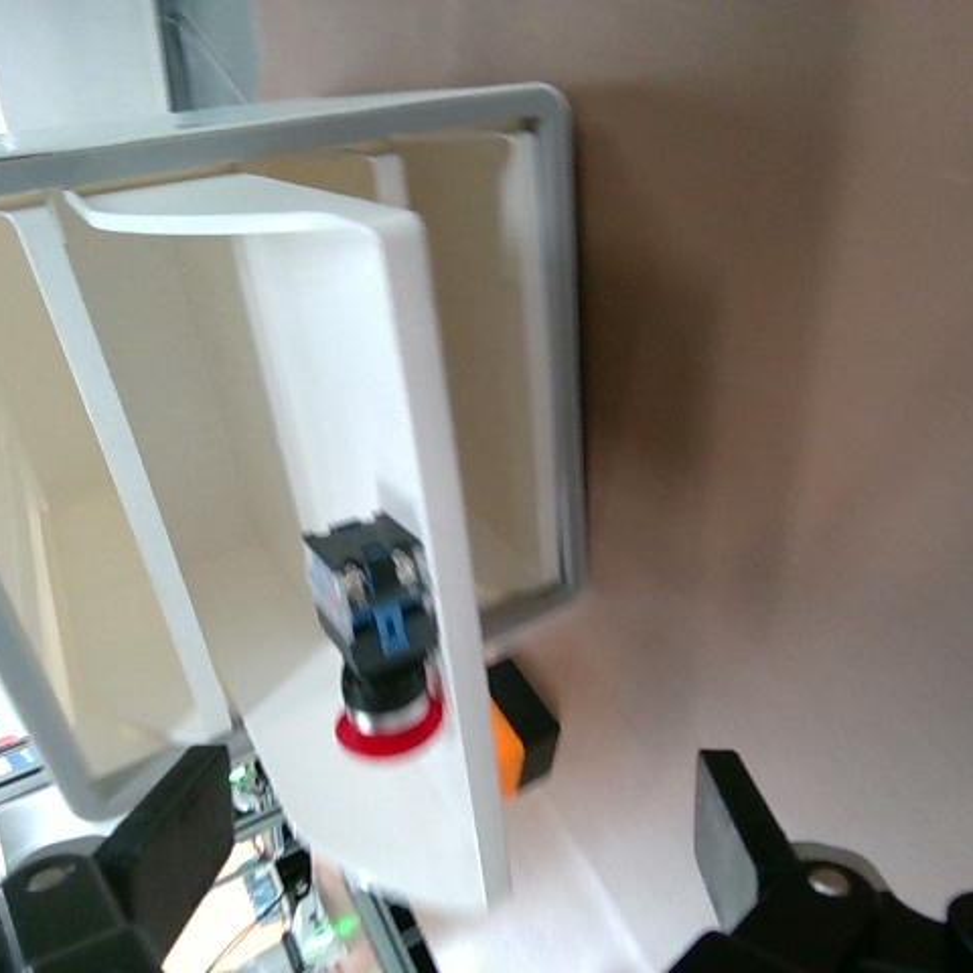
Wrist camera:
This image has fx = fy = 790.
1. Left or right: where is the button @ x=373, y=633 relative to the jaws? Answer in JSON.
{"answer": "left"}
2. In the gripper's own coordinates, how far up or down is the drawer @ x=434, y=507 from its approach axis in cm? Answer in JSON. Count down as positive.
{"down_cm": -5.4}
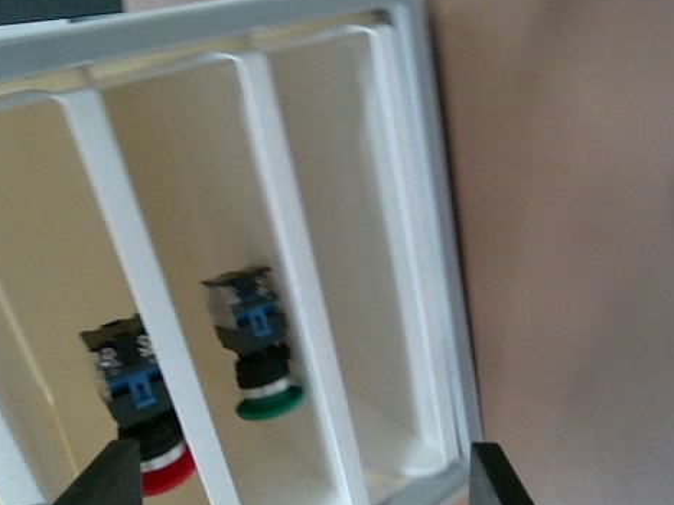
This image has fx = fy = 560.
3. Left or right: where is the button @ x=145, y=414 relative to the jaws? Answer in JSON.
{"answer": "left"}
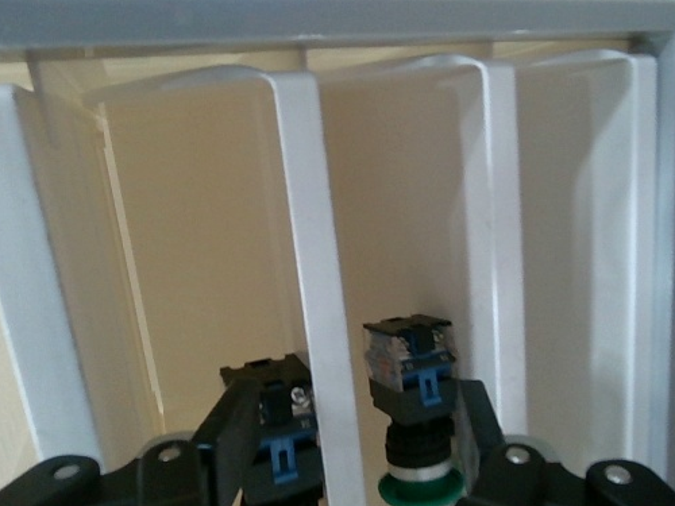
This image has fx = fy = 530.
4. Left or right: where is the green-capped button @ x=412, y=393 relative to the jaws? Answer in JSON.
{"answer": "right"}
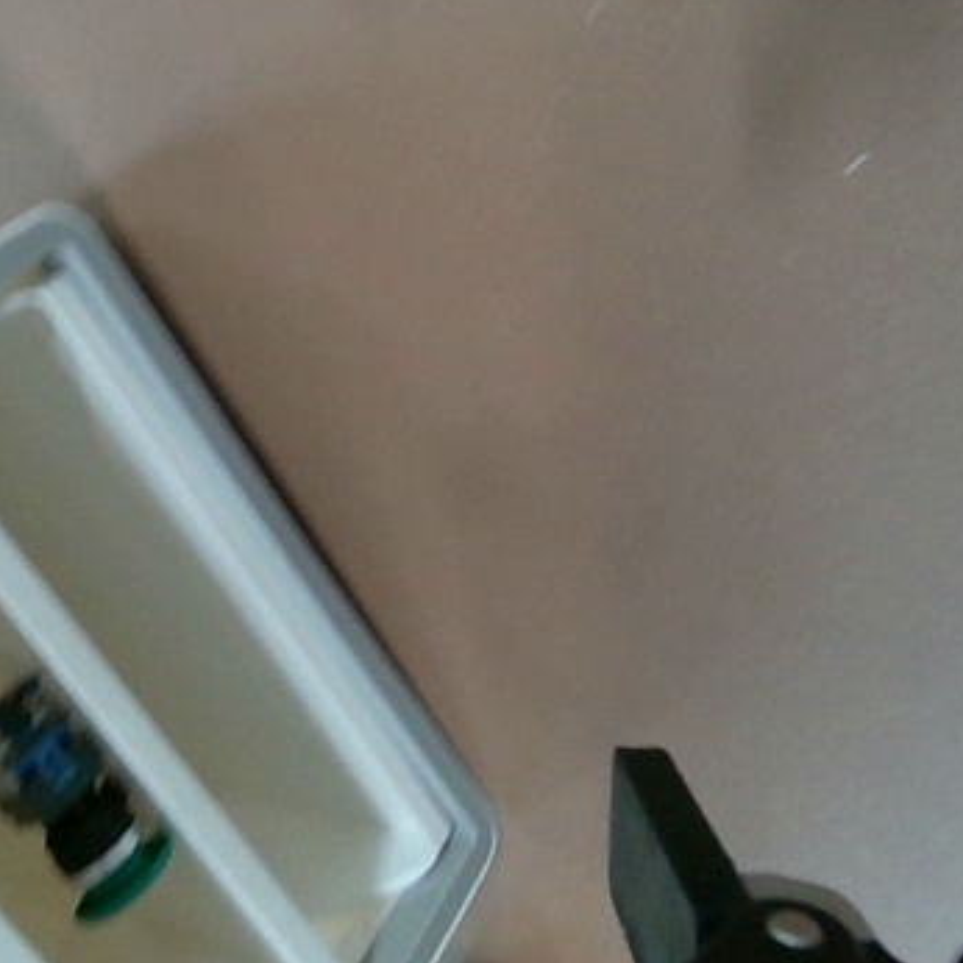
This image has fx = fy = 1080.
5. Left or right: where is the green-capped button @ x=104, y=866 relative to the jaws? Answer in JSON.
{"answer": "left"}
